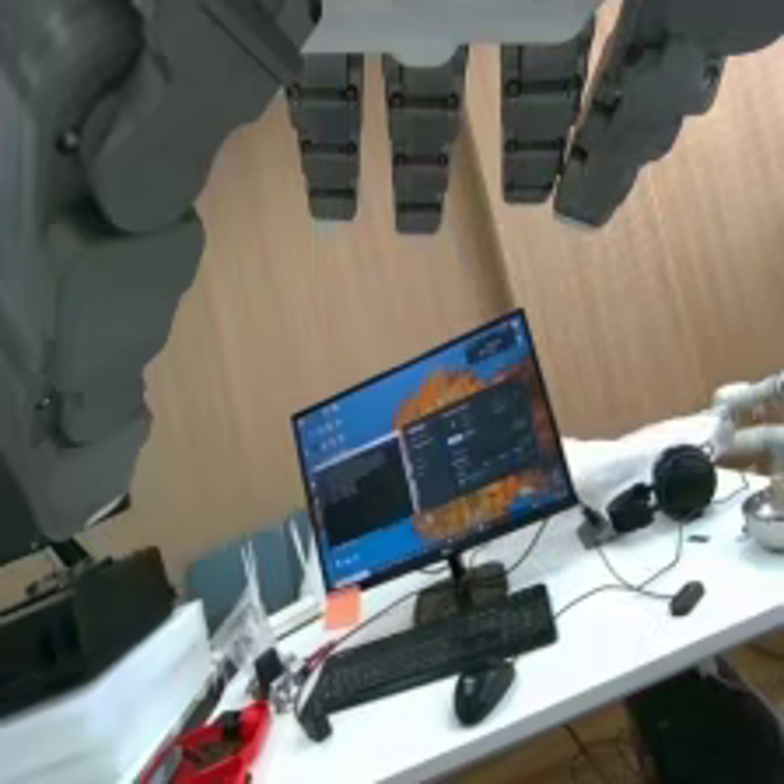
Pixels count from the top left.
Question: how big is the monitor lengthwise
Answer: 0.54 meters

